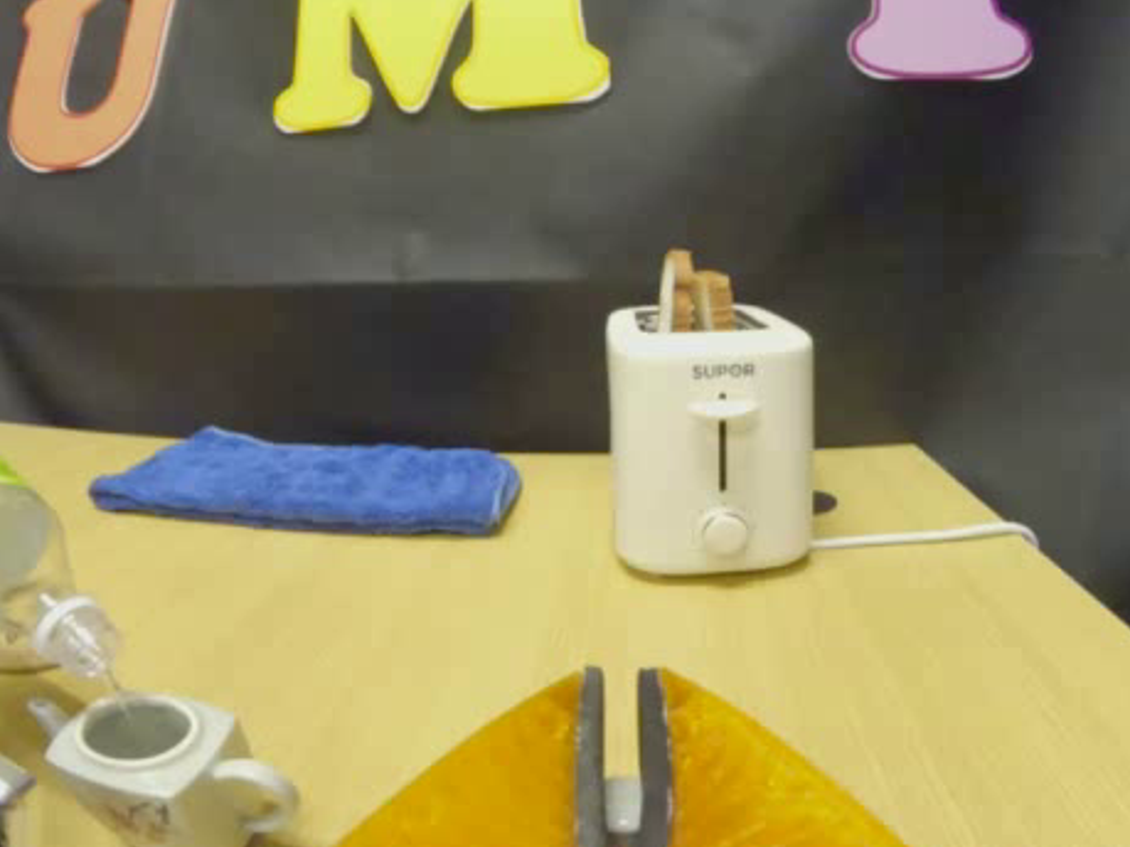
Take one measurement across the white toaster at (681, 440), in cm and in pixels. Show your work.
Real size ≈ 12.1 cm
Edge pixels: (611, 442), (810, 437)
Size in pixels = √((810 − 611)² + (442 − 437)²) = 199 px
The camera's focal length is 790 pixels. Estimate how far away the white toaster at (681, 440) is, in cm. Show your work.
Depth = focal length × real size ÷ size in pixels = 790 × 12.1 ÷ 199 = 48.0 cm
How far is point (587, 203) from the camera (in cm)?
68.4
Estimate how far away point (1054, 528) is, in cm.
64.7
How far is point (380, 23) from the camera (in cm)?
70.3
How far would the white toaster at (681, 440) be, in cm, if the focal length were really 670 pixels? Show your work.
Depth = focal length × real size ÷ size in pixels = 670 × 12.1 ÷ 199 = 40.7 cm
